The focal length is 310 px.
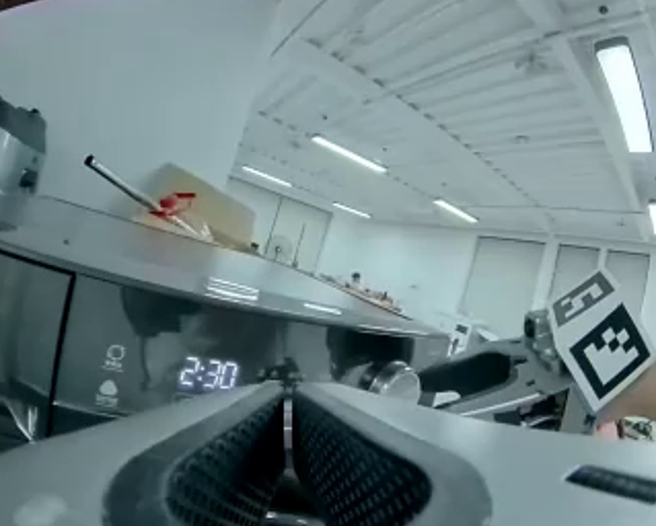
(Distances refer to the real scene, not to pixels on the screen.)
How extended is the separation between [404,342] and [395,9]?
2.169 meters

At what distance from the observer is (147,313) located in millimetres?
175

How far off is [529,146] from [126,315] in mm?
3579

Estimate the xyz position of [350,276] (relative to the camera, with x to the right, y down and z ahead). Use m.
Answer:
(0.436, 0.259, 5.994)

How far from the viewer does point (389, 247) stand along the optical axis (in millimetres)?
5837

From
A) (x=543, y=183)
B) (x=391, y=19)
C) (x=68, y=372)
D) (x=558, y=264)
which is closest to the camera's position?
(x=68, y=372)

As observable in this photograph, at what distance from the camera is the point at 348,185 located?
5020 mm

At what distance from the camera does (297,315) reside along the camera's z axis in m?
0.238

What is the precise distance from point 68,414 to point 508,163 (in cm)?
399.7

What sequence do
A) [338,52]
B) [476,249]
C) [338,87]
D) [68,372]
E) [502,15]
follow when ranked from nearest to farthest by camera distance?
[68,372], [502,15], [338,52], [338,87], [476,249]

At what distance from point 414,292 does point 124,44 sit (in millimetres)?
5477

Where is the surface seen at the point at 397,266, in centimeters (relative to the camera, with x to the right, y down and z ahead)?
(129.9, 6.5, 579.8)

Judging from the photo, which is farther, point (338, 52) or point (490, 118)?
point (490, 118)

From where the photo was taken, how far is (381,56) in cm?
214.7

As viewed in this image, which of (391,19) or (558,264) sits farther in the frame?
(558,264)

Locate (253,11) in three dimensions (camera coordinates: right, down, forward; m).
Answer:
(-0.377, -1.426, 1.395)

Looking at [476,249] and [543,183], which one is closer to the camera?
[543,183]

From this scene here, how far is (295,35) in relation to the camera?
204.7 centimetres

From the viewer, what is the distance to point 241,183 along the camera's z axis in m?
5.026

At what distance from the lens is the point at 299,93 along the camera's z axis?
2958mm

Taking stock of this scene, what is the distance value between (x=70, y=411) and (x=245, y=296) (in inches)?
5.81

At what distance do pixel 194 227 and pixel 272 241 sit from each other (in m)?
4.400

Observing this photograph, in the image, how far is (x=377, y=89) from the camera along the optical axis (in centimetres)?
257.4
